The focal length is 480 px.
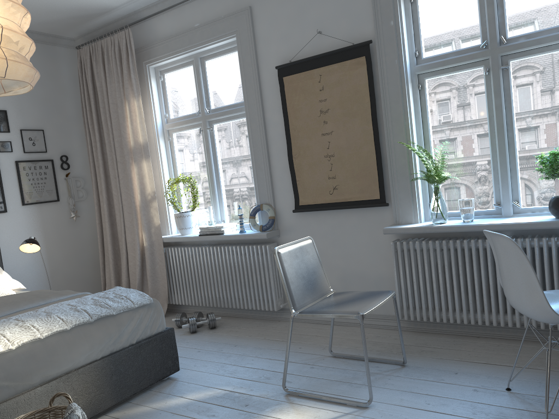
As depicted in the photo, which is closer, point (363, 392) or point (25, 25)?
point (25, 25)

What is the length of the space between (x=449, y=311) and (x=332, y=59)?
1.91 metres

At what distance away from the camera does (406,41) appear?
3.22 meters

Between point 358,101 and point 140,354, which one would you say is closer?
point 140,354

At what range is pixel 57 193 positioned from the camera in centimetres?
477

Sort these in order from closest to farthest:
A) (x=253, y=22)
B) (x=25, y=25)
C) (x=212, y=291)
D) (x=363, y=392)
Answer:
(x=25, y=25) → (x=363, y=392) → (x=253, y=22) → (x=212, y=291)

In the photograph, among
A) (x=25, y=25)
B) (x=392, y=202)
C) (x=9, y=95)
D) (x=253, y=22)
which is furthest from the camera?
(x=253, y=22)

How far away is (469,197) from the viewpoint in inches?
127

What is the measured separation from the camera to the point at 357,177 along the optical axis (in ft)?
11.4

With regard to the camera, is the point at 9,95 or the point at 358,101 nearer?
the point at 9,95

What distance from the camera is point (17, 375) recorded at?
2213 millimetres

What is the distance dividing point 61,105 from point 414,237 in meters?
3.70

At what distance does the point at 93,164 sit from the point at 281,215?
2109 millimetres

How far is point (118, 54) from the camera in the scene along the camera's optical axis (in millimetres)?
4400

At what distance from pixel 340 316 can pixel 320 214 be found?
55.0 inches

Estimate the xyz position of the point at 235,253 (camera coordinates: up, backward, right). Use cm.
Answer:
(-29, -406, -37)

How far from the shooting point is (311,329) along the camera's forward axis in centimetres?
369

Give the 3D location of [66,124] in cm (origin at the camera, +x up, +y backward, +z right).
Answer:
(95, -491, -216)

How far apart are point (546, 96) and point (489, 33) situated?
1.69 ft

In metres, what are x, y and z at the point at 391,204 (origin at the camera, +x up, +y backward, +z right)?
(0.10, -3.39, 0.79)

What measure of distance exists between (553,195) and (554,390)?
120cm

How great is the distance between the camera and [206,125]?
170 inches

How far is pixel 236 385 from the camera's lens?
283cm
